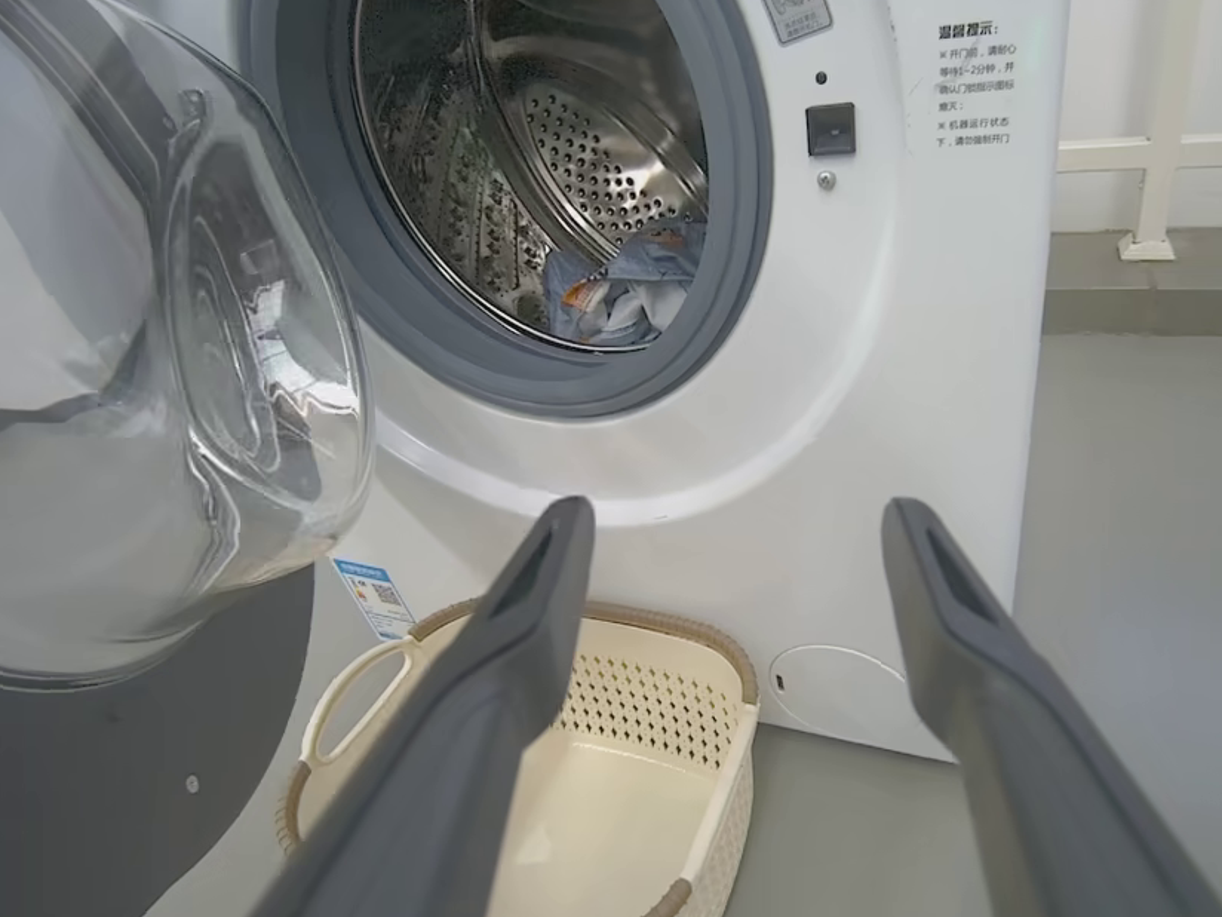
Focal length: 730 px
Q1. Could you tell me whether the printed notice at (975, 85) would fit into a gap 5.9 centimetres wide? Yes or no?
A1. Yes.

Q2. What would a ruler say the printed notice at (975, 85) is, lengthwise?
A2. About 4.5 centimetres.

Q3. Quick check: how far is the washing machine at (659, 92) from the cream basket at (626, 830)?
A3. About 59.8 centimetres.

